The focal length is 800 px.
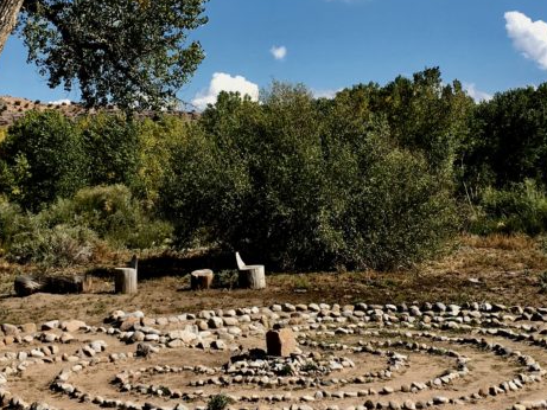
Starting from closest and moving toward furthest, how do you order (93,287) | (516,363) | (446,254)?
(516,363) → (93,287) → (446,254)

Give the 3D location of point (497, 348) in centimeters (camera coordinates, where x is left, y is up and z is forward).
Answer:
(-283, -180, 1032)

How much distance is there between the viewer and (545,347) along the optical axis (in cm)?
1045

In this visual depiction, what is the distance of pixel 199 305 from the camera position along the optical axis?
1369 centimetres

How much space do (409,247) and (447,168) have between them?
2.18 meters

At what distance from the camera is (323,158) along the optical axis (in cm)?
1695

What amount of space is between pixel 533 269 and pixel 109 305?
8.99 m

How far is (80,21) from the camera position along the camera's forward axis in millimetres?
18375

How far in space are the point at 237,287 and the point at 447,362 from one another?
6222mm

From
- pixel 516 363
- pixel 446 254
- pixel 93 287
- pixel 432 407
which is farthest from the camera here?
pixel 446 254

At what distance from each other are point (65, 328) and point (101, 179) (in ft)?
133

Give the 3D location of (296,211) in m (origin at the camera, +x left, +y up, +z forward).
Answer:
(-0.46, -0.12, 16.41)

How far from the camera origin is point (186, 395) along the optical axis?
27.6 feet

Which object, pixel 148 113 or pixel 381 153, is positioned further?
pixel 148 113

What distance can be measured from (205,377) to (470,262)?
10.8 m

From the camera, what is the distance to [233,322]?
12456 millimetres

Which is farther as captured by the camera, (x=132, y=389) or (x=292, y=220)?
(x=292, y=220)

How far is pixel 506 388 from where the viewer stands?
8.29 m

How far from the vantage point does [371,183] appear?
16847mm

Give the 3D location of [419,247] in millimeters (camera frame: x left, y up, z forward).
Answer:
(-3068, -867, 17000)

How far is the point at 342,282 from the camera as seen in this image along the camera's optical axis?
15419 mm

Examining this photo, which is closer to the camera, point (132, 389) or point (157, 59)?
point (132, 389)

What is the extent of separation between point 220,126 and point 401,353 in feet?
30.2
